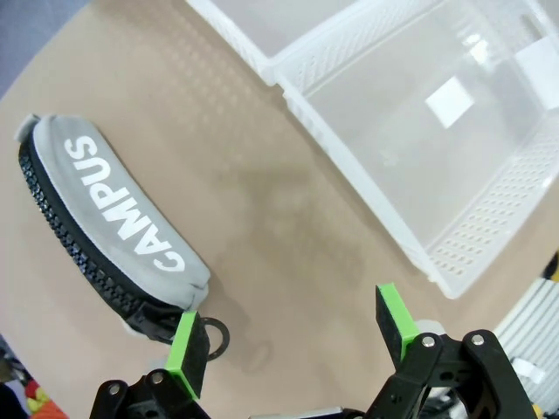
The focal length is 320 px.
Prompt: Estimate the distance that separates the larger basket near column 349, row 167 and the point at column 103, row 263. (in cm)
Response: about 17.2 centimetres

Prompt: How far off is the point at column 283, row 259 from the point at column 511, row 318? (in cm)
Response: about 44.8 centimetres

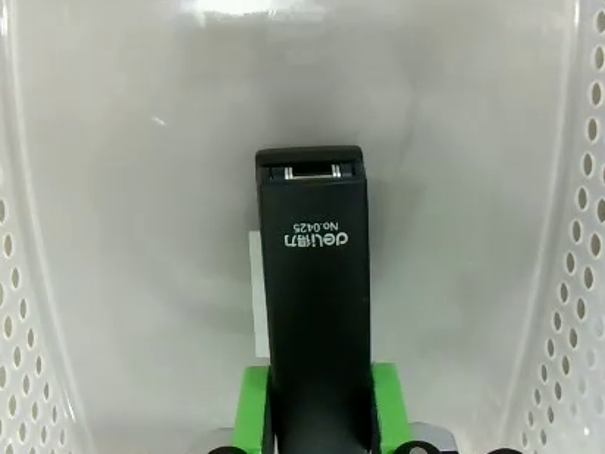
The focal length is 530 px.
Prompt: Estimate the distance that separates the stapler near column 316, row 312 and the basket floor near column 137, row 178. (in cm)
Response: about 7.7 centimetres

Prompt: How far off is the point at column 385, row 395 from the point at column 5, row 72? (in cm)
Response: about 14.8 centimetres

